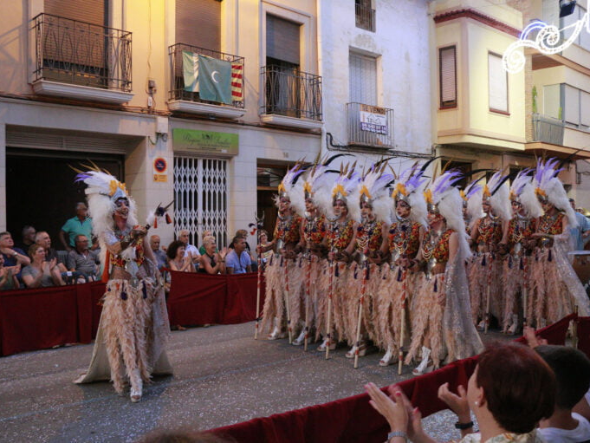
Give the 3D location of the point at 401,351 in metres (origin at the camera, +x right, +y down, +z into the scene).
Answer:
(1.18, 1.44, 6.32)

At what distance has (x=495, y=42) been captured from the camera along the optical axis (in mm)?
18864

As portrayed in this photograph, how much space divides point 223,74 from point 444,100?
8.48 meters

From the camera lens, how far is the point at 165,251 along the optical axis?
10651mm

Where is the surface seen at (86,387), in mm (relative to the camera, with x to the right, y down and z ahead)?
(-2139, 1704, 5788)

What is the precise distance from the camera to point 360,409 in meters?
3.03

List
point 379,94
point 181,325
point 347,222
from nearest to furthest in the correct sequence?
1. point 347,222
2. point 181,325
3. point 379,94

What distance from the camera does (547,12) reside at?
21797 mm

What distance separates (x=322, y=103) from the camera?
49.0ft

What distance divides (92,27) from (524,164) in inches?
653

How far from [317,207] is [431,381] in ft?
14.8

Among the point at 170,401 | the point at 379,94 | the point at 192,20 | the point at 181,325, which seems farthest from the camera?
the point at 379,94

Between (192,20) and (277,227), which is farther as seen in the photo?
(192,20)

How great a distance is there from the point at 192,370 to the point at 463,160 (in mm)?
14818

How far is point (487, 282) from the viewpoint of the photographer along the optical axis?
28.3ft

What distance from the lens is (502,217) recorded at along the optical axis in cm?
854

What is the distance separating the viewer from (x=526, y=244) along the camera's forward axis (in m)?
8.30

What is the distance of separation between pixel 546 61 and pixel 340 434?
22.3 metres

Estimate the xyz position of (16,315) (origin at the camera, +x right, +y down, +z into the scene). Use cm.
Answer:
(-364, 123, 739)

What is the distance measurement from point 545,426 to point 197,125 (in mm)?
10845

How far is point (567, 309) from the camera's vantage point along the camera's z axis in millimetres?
7815

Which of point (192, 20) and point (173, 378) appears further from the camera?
point (192, 20)
